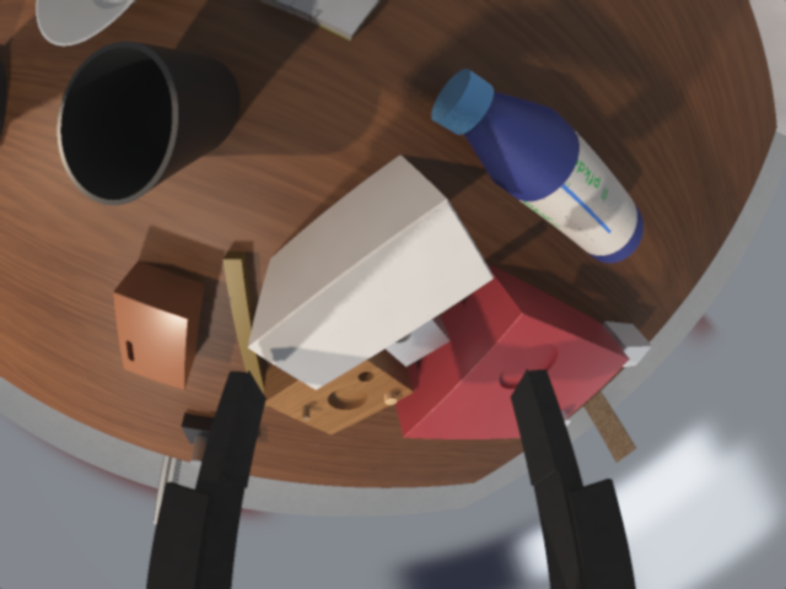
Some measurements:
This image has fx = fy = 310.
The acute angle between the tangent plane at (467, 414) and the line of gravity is 90°.
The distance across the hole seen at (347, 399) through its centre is 3.1 cm.
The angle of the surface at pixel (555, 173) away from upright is 79°.
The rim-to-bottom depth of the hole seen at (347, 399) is 0.7 cm.
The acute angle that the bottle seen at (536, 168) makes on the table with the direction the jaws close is 28°.
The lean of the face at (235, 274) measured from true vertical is 90°.
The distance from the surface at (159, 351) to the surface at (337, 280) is 15.1 cm.
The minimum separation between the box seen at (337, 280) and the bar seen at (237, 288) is 1.6 cm.
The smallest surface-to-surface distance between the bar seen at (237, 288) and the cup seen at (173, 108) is 6.1 cm.
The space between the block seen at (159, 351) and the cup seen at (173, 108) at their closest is 7.8 cm.
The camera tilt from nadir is 39°.
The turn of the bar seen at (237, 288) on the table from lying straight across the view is 80°.
